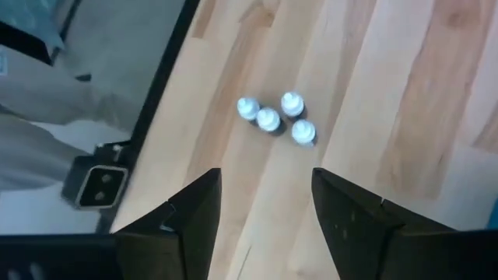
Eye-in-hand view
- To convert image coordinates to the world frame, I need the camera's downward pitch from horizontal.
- 69°
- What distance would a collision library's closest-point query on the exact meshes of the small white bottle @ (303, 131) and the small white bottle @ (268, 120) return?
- 1.3 cm
